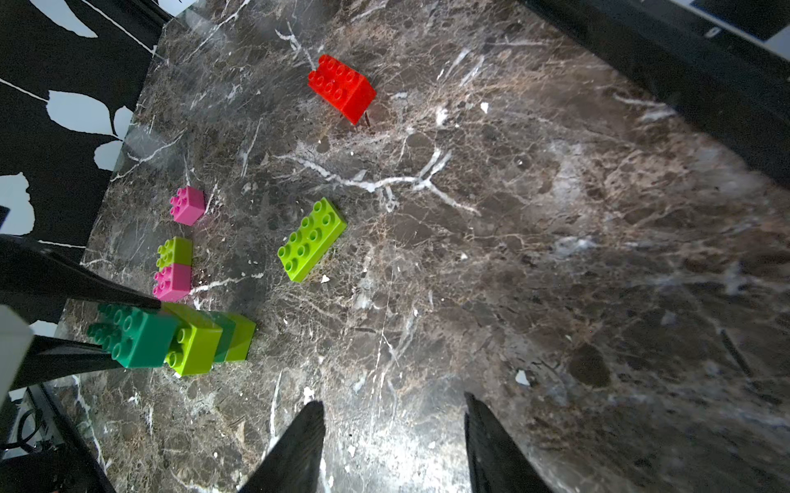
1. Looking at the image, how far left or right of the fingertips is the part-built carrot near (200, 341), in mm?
137 mm to the left, approximately.
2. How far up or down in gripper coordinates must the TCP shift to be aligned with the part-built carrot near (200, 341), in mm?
You'd move 52 mm down.
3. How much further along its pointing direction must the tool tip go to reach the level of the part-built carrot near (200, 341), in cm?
Something like 8.5 cm.
